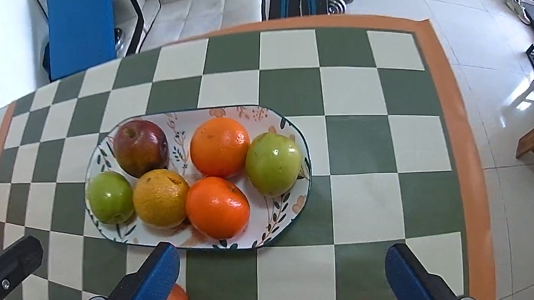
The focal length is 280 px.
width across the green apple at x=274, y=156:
0.051 m
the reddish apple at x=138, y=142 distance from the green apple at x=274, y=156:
0.146 m
